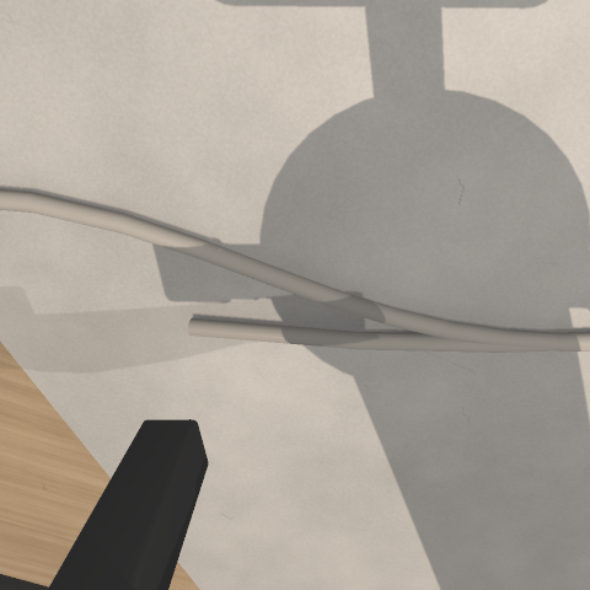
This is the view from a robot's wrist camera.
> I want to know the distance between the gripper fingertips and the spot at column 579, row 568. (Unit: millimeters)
145 mm
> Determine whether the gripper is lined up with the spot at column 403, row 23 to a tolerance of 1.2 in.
no
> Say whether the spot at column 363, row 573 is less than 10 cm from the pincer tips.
no
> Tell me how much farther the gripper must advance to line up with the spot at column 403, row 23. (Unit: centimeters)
5.4 cm
